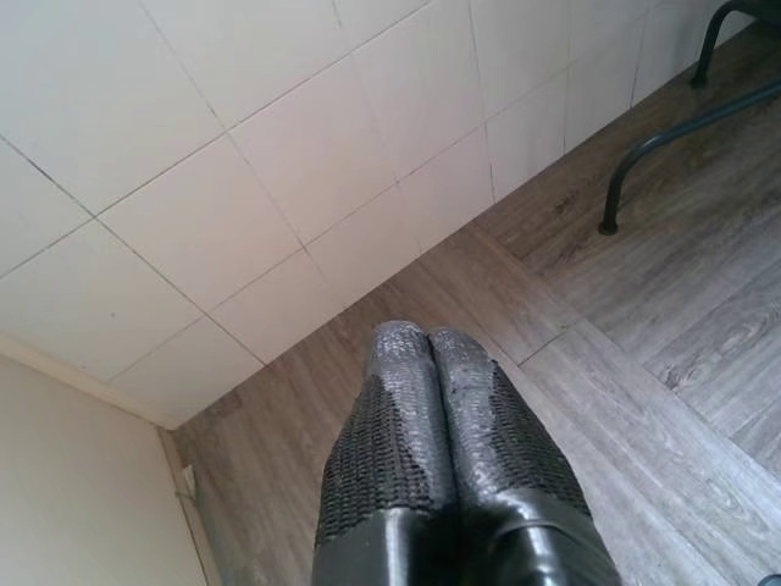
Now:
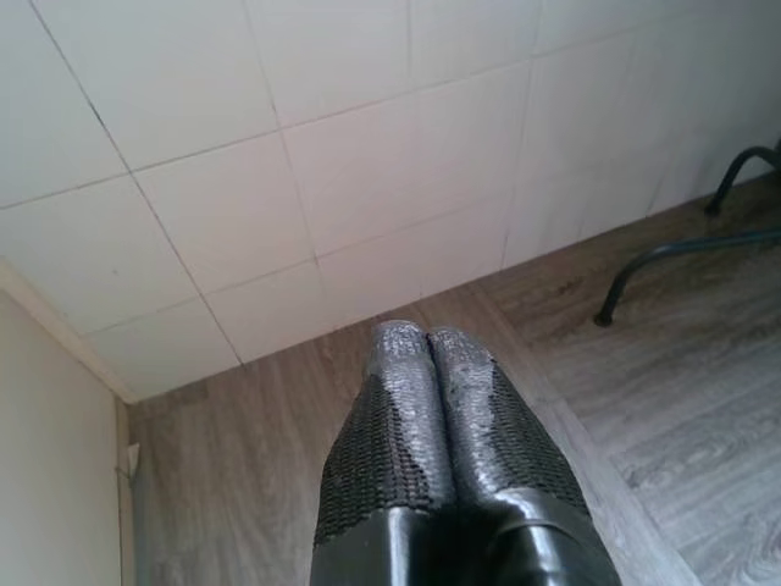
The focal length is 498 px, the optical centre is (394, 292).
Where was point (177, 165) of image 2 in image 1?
[137, 197]
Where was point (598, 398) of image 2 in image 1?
[620, 308]
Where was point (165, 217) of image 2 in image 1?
[143, 250]
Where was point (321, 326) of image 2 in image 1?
[331, 309]
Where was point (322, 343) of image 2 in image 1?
[336, 325]
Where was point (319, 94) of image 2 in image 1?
[253, 84]
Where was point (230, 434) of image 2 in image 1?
[272, 434]
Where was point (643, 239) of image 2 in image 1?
[632, 133]
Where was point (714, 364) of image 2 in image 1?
[731, 243]
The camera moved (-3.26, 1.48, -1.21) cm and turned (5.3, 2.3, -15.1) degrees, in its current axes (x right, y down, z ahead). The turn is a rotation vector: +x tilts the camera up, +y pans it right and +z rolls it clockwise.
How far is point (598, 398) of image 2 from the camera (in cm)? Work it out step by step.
Match in image 1: (620, 308)
Lens distortion: small
Without the rotation = (620, 308) rotated by (-5.3, -2.3, 15.1) degrees = (581, 409)
Shift in x = 581 − 598 = -17 px
Pixels from centre = 581 − 394 = 187 px
Depth = (focal length × move right − pixels from centre × move ahead) ÷ shift = (498 × (-3.26) − 187 × (-1.21)) ÷ (-17) = (-1623.48 − (-226.27)) ÷ (-17) = -1397.21 ÷ (-17) = 82.2 cm
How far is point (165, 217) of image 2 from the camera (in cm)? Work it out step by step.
Match in image 1: (143, 250)
Lens distortion: small
Without the rotation = (143, 250) rotated by (-5.3, -2.3, 15.1) degrees = (134, 228)
Shift in x = 134 − 165 = -31 px
Pixels from centre = 134 − 394 = -260 px
Depth = (focal length × move right − pixels from centre × move ahead) ÷ shift = (498 × (-3.26) − (-260) × (-1.21)) ÷ (-31) = (-1623.48 − 314.6) ÷ (-31) = -1938.08 ÷ (-31) = 62.5 cm
